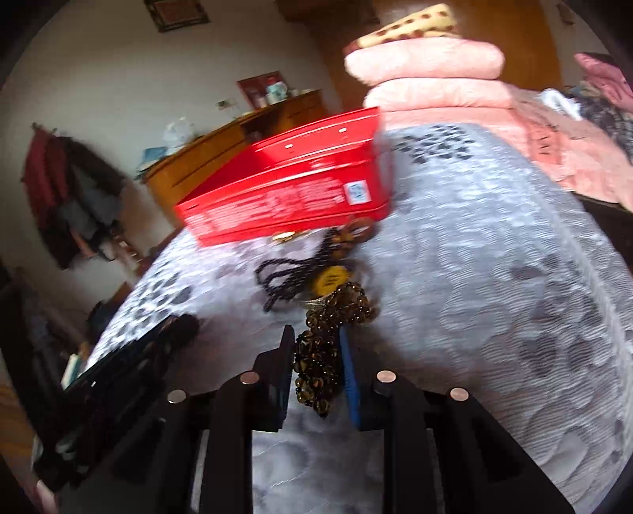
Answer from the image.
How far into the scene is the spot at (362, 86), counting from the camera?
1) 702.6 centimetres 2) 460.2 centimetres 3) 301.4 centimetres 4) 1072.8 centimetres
3)
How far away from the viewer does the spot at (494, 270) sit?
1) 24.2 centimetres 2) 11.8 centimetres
2)
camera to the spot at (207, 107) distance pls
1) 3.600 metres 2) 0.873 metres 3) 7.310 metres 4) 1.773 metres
4)
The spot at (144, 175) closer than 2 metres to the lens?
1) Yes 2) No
1)
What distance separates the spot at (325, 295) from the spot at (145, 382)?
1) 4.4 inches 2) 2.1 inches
1)
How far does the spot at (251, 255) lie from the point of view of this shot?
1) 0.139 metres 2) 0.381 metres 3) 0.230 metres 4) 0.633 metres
3)
